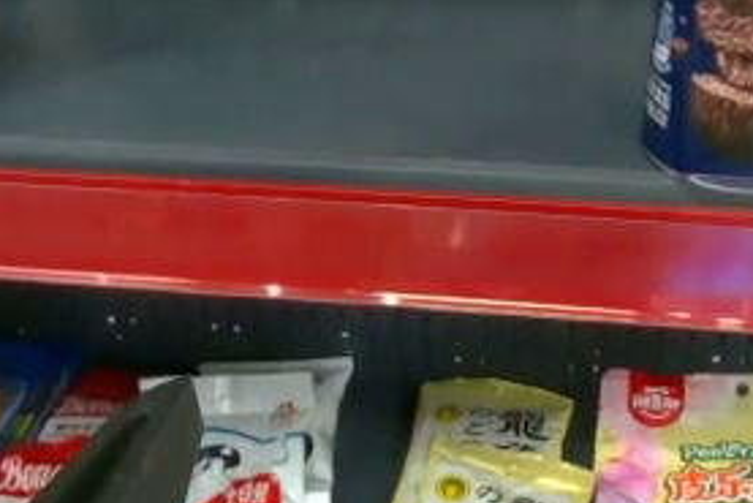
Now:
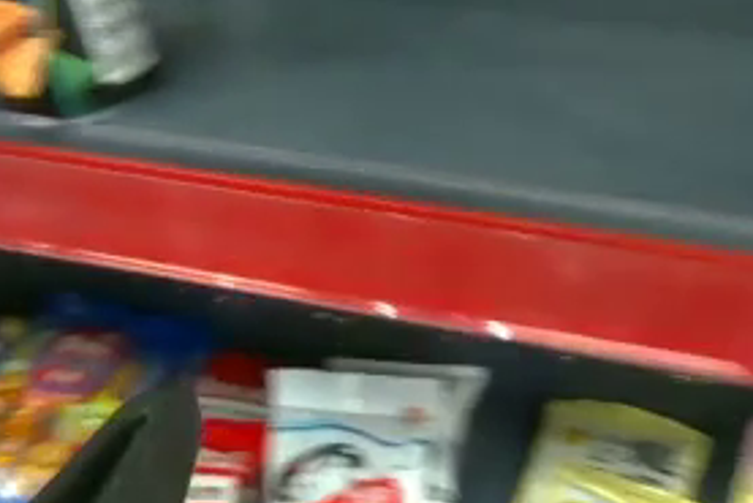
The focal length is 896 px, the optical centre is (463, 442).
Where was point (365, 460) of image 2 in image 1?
[243, 459]
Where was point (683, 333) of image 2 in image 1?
[484, 277]
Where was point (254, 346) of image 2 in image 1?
[116, 362]
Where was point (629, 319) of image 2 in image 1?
[433, 270]
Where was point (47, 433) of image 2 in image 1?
out of view
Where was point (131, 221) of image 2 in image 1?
out of view
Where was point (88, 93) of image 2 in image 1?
out of view
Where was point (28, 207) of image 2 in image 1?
out of view
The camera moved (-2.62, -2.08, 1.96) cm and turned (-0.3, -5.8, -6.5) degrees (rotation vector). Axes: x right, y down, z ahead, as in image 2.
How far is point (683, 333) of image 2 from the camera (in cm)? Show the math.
Same point in image 1: (484, 277)
Lens distortion: small
Without the rotation = (484, 277) rotated by (0.3, 5.8, 6.5) degrees = (594, 279)
Shift in x = 594 - 683 = -89 px
Pixels from centre = 594 - 463 = 131 px
Depth = (focal length · move right - pixels from centre · move ahead) / shift = (896 · (-2.62) - 131 · 1.96) / (-89) = (-2347.52 - 256.76) / (-89) = -2604.28 / (-89) = 29.3 cm
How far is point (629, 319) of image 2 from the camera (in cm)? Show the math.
Same point in image 1: (433, 270)
Lens distortion: small
Without the rotation = (433, 270) rotated by (0.3, 5.8, 6.5) degrees = (544, 267)
Shift in x = 544 - 629 = -85 px
Pixels from centre = 544 - 463 = 81 px
Depth = (focal length · move right - pixels from centre · move ahead) / shift = (896 · (-2.62) - 81 · 1.96) / (-85) = (-2347.52 - 158.76) / (-85) = -2506.28 / (-85) = 29.5 cm
